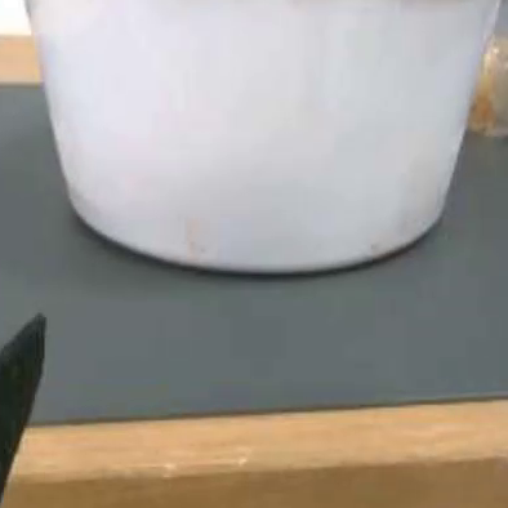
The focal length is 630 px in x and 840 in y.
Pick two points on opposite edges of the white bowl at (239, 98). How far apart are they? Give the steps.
True size ≈ 17.6 cm
Opposite edges: (47, 93), (468, 104)
Size in the image = √((468 − 47)² + (104 − 93)²) = 421 px
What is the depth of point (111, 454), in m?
0.179
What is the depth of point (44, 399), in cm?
19.3
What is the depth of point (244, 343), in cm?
21.9
